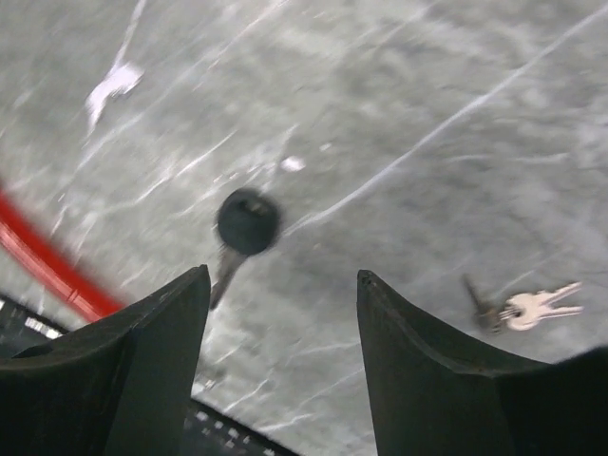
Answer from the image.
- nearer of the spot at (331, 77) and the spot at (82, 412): the spot at (82, 412)
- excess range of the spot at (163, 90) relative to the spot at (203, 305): 0.027 m
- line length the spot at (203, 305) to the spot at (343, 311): 0.075 m
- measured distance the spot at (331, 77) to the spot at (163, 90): 0.070 m
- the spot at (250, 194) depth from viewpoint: 0.181 m
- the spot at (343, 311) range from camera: 0.195 m
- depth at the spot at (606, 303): 0.184 m
